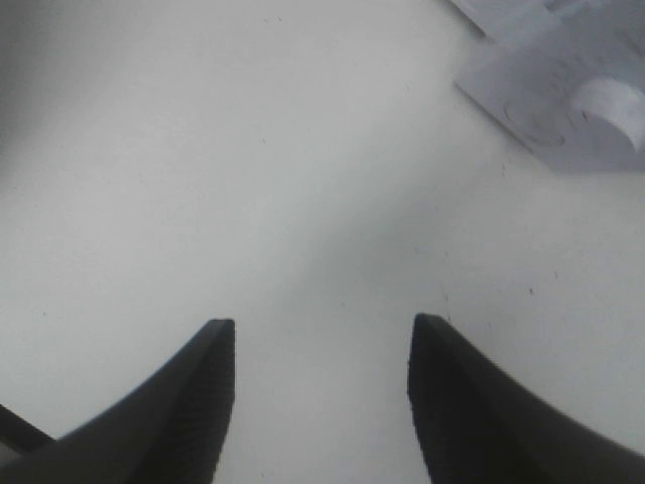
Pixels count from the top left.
(1) For alignment with the control knob near (610, 106), how should the TCP move across and up or down in its own frame?
Solution: right 11.6 cm and up 4.3 cm
(2) what's the forward distance to the control knob near (610, 106) from the fingertips along the gripper's pointing direction
Solution: 10.2 cm
